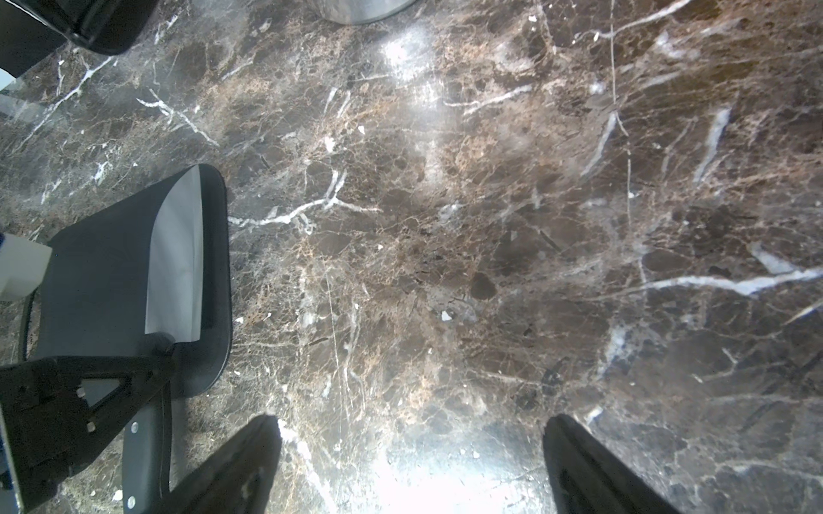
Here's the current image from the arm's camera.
What's the range from the camera to the marble?
Around 7.5 in

quick check: the marble left or right of the tool tip
Right

In the end effector frame, what up/down move lines me up with the marble?
Up: 1.8 in

